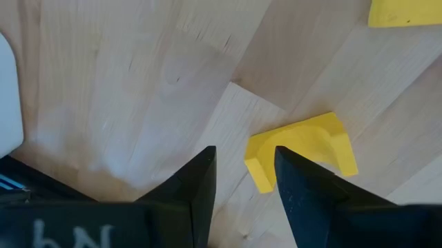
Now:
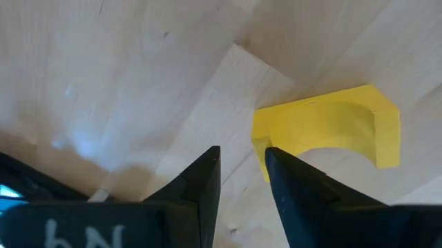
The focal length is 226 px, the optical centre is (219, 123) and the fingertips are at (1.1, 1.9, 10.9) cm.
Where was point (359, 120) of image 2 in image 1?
[326, 141]
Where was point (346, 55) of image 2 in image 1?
[313, 89]
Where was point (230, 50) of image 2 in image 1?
[227, 87]
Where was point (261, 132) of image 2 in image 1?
[254, 155]
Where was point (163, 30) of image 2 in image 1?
[176, 76]
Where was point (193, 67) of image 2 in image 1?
[199, 102]
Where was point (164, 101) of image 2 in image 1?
[177, 130]
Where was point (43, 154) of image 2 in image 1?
[83, 176]
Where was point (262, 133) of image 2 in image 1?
[255, 155]
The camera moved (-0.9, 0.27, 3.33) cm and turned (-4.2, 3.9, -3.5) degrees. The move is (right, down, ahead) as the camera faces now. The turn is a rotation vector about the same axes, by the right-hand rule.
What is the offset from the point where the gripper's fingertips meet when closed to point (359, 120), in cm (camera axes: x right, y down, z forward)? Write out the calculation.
Match in image 1: (326, 141)
Lens distortion: small
Corrected for the turn = (326, 141) rotated by (4.2, -3.9, 3.5) degrees = (307, 130)
Parallax in x = 307 - 359 = -52 px
Pixels from centre = 307 - 219 = 88 px
Depth = (focal length · move right - pixels from centre · move ahead) / parallax = (226 · (-0.9) - 88 · 3.33) / (-52) = (-203.4 - 293.04) / (-52) = -496.44 / (-52) = 9.5 cm
Right of the camera = (x - centre x) · depth / focal length = (359 - 219) · 9.5 / 226 = 5.9 cm
Down from the camera = (y - centre y) · depth / focal length = (120 - 123) · 9.5 / 226 = -0.1 cm
From the fingertips = (right, down, depth) - fingertips = (5.9, -0.1, 9.5) - (1.1, 1.9, 10.9) = (4.8, -2.0, -1.4) cm
Between the fingers? no
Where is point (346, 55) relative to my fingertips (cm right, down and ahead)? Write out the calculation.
Match in image 1: (313, 89)
Lens distortion: small
Corrected for the turn = (313, 89) rotated by (4.2, -3.9, 3.5) degrees = (299, 78)
Parallax in x = 299 - 346 = -47 px
Pixels from centre = 299 - 219 = 80 px
Depth = (focal length · move right - pixels from centre · move ahead) / parallax = (226 · (-0.9) - 80 · 3.33) / (-47) = (-203.4 - 266.4) / (-47) = -469.8 / (-47) = 10.0 cm
Right of the camera = (x - centre x) · depth / focal length = (346 - 219) · 10.0 / 226 = 5.6 cm
Down from the camera = (y - centre y) · depth / focal length = (55 - 123) · 10.0 / 226 = -3.0 cm
From the fingertips = (right, down, depth) - fingertips = (5.6, -3.0, 10.0) - (1.1, 1.9, 10.9) = (4.5, -4.9, -0.9) cm
Between the fingers? no
